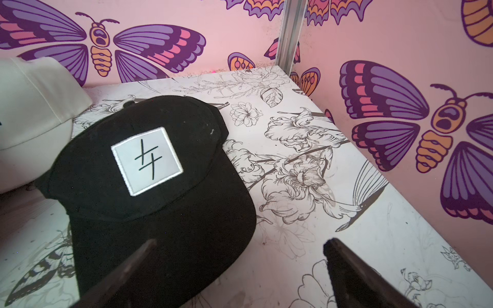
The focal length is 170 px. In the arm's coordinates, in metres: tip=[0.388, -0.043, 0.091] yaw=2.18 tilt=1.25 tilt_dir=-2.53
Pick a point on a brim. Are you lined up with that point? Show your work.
Brim: pixel (202, 228)
Going straight down, the gripper lands at: (241, 281)
Offset right in the image: about -0.035 m
Offset up in the image: about 0.032 m
Image right, in the arm's axes = (cos(yaw), sin(yaw)) = (cos(2.18), sin(2.18)) = (-0.572, 0.820)
Image up, in the arm's axes = (-sin(yaw), cos(yaw)) = (-0.820, -0.572)
Move = offset right * image right + offset up * image up = -0.035 * (-0.572, 0.820) + 0.032 * (-0.820, -0.572) = (-0.006, -0.047) m
New position = tip + move = (0.388, -0.043) + (-0.006, -0.047) = (0.382, -0.090) m
Length of the move = sqrt((-0.006)^2 + (-0.047)^2) = 0.047 m
Lined up (within 0.02 m)? 0.047 >= 0.02, so no
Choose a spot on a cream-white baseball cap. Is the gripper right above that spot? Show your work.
Cream-white baseball cap: pixel (43, 97)
Going straight down, the gripper lands at: (241, 281)
Offset right in the image: about -0.296 m
Offset up in the image: about 0.197 m
Image right, in the arm's axes = (cos(yaw), sin(yaw)) = (cos(2.18), sin(2.18)) = (-0.572, 0.820)
Image up, in the arm's axes = (-sin(yaw), cos(yaw)) = (-0.820, -0.572)
Move = offset right * image right + offset up * image up = -0.296 * (-0.572, 0.820) + 0.197 * (-0.820, -0.572) = (0.008, -0.355) m
New position = tip + move = (0.388, -0.043) + (0.008, -0.355) = (0.396, -0.398) m
Length of the move = sqrt(0.008^2 + (-0.355)^2) = 0.355 m
Lined up (within 0.02 m)? 0.355 >= 0.02, so no
